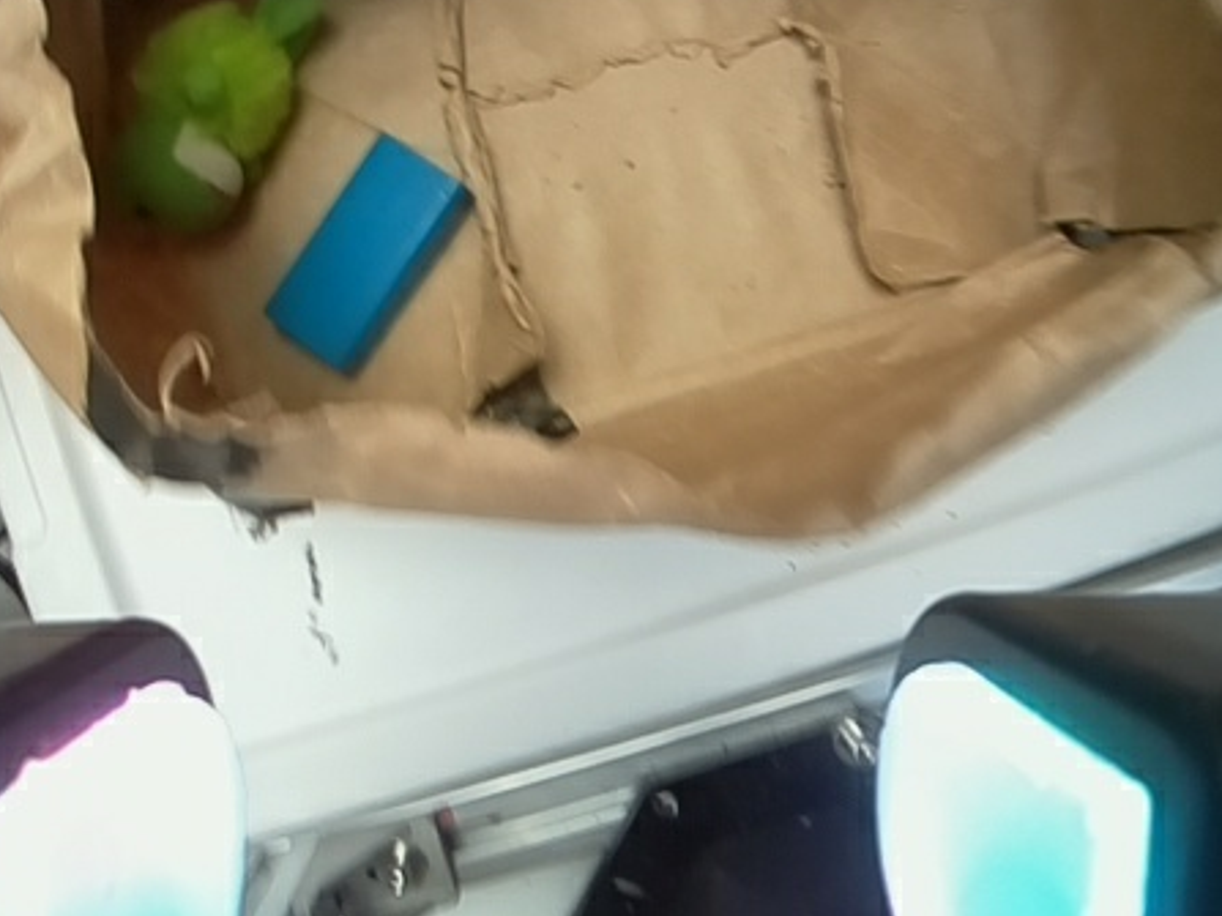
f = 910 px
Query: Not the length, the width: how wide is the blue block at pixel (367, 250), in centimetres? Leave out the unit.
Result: 3.4
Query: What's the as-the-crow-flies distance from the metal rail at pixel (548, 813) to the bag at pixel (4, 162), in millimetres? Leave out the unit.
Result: 236
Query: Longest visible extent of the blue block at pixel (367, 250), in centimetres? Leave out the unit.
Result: 6.5
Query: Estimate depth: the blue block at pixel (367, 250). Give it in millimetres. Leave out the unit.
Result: 258
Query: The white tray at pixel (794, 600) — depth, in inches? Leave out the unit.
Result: 10.7
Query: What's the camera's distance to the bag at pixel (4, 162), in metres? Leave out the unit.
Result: 0.153
